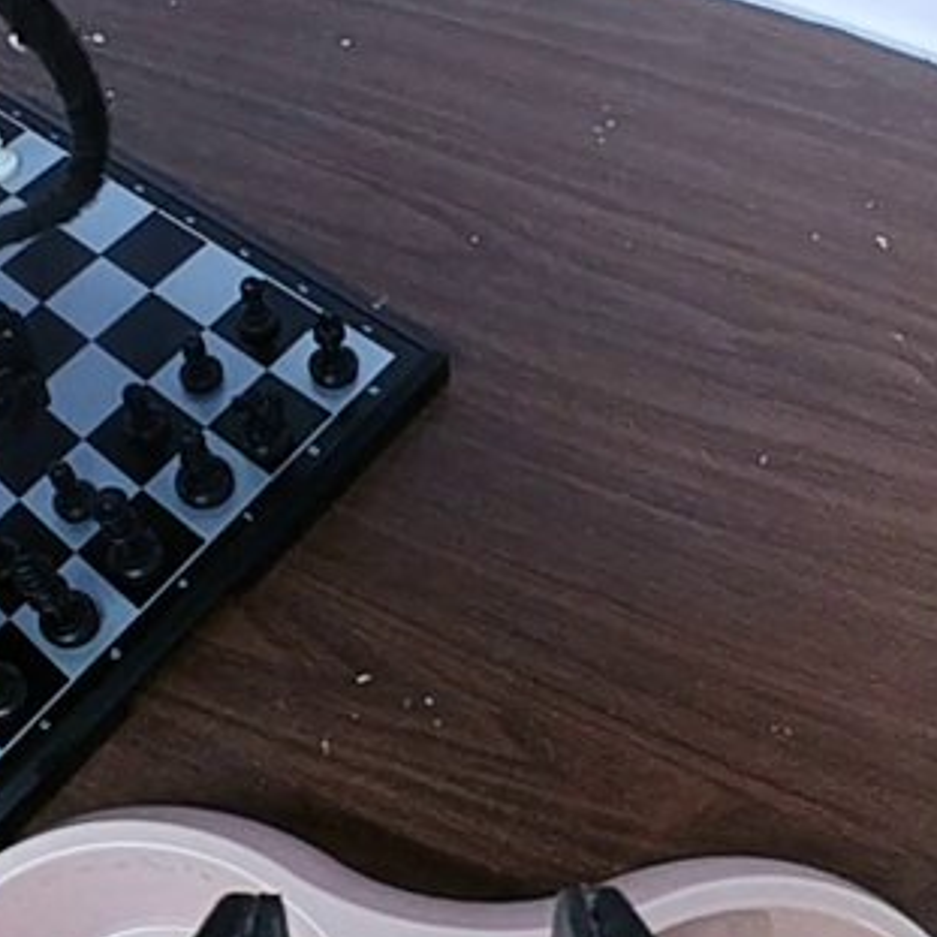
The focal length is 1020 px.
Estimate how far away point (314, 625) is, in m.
0.33
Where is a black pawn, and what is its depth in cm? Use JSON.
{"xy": [332, 363], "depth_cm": 35.7}
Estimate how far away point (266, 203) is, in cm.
43.7
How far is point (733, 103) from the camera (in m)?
0.47
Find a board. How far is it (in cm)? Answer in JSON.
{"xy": [143, 272], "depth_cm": 39.4}
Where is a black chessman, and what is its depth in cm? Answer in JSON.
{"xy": [131, 543], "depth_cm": 31.4}
